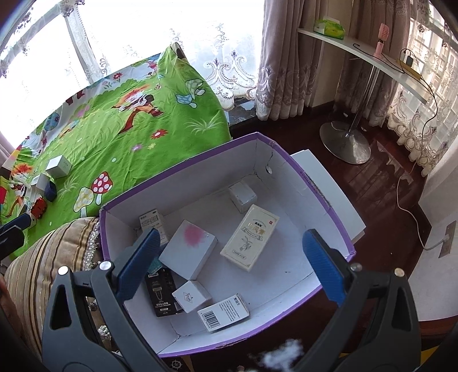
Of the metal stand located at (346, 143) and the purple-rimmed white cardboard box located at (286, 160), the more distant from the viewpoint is the metal stand.
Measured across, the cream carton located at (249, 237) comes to 51mm.
